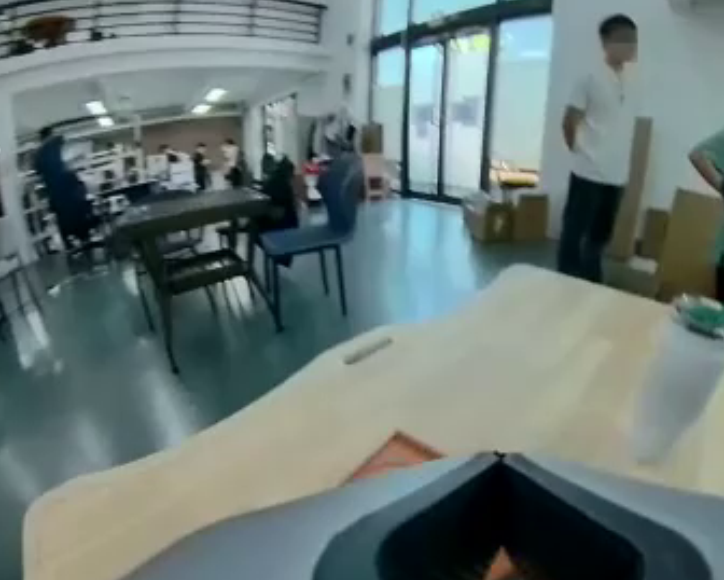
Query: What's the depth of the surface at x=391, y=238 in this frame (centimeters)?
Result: 324.3 centimeters
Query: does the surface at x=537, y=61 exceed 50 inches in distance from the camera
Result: yes
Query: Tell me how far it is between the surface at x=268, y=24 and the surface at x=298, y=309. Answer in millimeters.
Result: 5470 millimeters
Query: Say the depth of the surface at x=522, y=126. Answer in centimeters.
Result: 319.7 centimeters
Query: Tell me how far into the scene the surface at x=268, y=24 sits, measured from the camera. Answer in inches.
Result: 192.3 inches
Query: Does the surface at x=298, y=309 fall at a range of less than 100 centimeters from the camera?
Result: no
